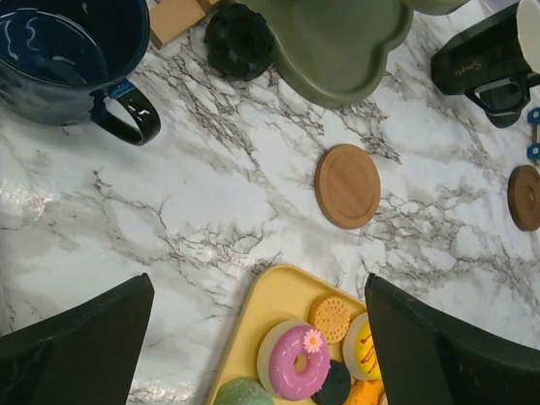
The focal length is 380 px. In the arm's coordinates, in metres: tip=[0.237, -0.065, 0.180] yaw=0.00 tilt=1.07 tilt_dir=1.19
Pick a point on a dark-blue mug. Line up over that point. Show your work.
Dark-blue mug: pixel (54, 57)
Going straight down, the gripper lands at: (142, 276)
Gap right in the image: about -0.064 m
Gap up in the image: about 0.150 m
Image right, in the arm's axes = (cos(yaw), sin(yaw)) = (cos(0.00), sin(0.00)) = (1.000, 0.000)
Image up, in the arm's axes = (-sin(yaw), cos(yaw)) = (0.000, 1.000)
Move = gap right * image right + gap up * image up = -0.064 * (1.000, 0.000) + 0.150 * (0.000, 1.000) = (-0.064, 0.150) m
Goal = tip + move = (0.237, -0.065) + (-0.064, 0.150) = (0.173, 0.085) m
Distance to move = sqrt((-0.064)^2 + 0.150^2) = 0.163 m
Lined up before the move (within 0.02 m)? 0.163 >= 0.02, so no
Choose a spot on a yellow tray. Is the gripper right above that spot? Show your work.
Yellow tray: pixel (283, 295)
Going straight down, the gripper lands at: (142, 276)
Gap right in the image: about 0.128 m
Gap up in the image: about -0.018 m
Image right, in the arm's axes = (cos(yaw), sin(yaw)) = (cos(0.00), sin(0.00)) = (1.000, 0.000)
Image up, in the arm's axes = (-sin(yaw), cos(yaw)) = (0.000, 1.000)
Move = gap right * image right + gap up * image up = 0.128 * (1.000, 0.000) + (-0.018) * (0.000, 1.000) = (0.128, -0.018) m
Goal = tip + move = (0.237, -0.065) + (0.128, -0.018) = (0.365, -0.083) m
Distance to move = sqrt(0.128^2 + (-0.018)^2) = 0.129 m
Lined up (within 0.02 m)? 0.129 >= 0.02, so no
